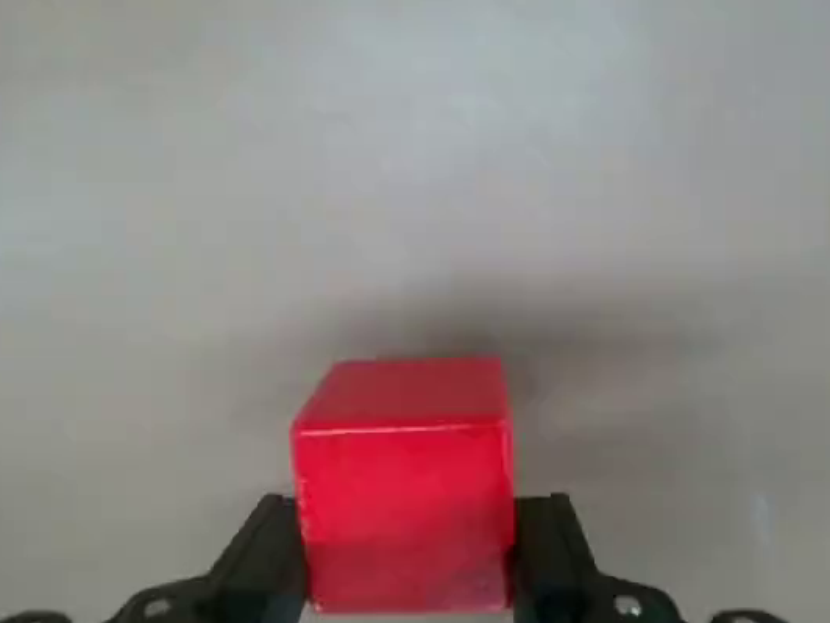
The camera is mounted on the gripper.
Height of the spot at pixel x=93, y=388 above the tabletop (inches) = 0
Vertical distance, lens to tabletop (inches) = 8
